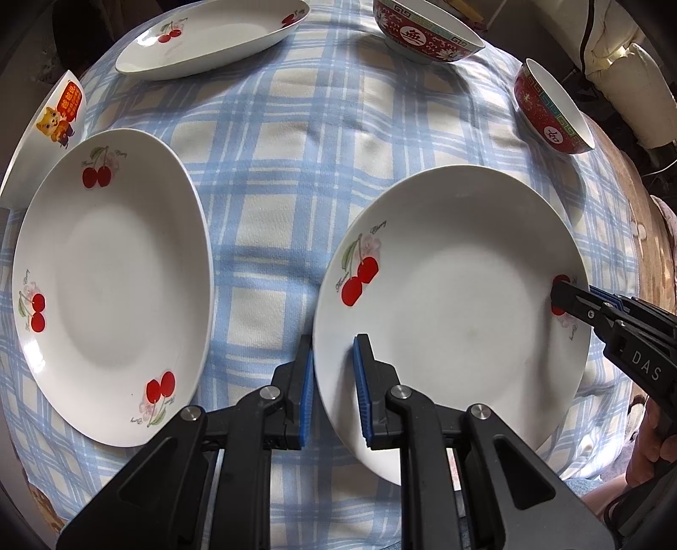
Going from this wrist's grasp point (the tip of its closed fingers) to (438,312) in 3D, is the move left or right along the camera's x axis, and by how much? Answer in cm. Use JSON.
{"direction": "right", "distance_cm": 5.7}

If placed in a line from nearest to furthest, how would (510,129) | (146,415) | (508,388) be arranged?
(146,415), (508,388), (510,129)

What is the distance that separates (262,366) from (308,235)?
70 mm

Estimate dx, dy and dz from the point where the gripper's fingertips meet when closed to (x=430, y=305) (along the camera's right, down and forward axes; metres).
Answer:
(0.052, -0.018, 0.006)

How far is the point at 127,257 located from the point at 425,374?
0.608 feet

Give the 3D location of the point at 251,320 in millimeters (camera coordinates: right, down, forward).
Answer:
(-41, 22, 124)

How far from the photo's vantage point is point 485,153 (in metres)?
0.158

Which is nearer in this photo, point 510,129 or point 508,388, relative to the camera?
point 508,388

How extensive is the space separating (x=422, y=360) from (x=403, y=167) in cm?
11.4

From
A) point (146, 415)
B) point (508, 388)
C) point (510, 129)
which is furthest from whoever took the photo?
point (510, 129)

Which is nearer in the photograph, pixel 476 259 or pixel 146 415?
pixel 146 415

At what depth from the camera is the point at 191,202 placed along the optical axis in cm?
10.3

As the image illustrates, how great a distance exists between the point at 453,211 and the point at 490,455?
0.124 meters

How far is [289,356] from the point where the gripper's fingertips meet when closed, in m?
0.024

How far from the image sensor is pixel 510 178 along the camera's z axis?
0.398ft

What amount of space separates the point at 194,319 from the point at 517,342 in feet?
0.623

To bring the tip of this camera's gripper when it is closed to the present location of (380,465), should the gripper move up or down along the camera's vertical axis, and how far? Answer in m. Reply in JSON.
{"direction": "down", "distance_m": 0.055}

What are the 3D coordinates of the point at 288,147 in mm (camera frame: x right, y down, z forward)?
(-26, -73, 134)

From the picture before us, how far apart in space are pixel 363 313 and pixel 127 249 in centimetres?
14.3

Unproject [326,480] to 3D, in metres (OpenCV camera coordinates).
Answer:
(-0.005, 0.119, 0.117)

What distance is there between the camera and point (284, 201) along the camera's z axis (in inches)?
5.12

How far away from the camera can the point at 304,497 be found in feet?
0.367

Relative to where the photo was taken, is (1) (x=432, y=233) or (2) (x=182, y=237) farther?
(1) (x=432, y=233)

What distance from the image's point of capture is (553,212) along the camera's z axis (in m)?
0.121

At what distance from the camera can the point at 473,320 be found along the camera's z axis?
137 mm

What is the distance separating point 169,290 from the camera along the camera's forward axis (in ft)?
0.402

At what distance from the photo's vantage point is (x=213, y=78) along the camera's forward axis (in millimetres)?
137
